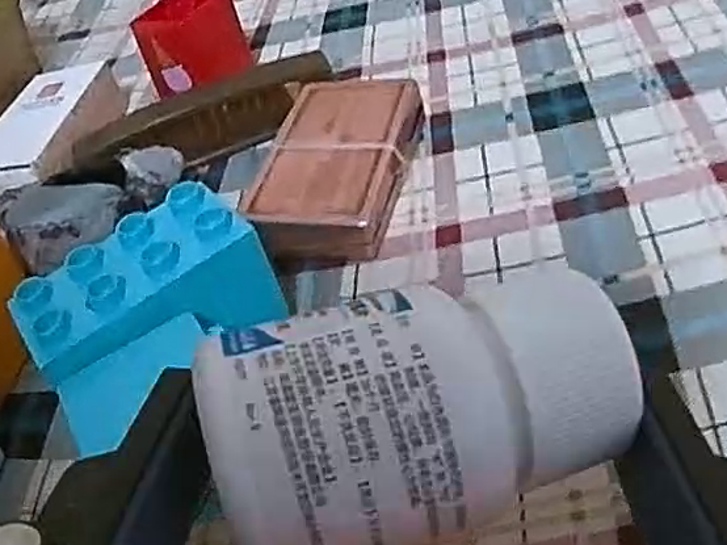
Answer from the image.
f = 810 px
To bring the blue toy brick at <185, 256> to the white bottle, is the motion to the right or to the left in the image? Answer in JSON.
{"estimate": "right"}
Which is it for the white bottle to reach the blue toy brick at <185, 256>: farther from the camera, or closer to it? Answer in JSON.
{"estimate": "farther"}
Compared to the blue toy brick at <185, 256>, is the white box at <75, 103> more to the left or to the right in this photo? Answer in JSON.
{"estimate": "left"}
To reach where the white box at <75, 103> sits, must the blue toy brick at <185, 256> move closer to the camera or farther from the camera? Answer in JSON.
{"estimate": "farther"}
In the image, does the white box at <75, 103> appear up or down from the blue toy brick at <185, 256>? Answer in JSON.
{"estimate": "up"}
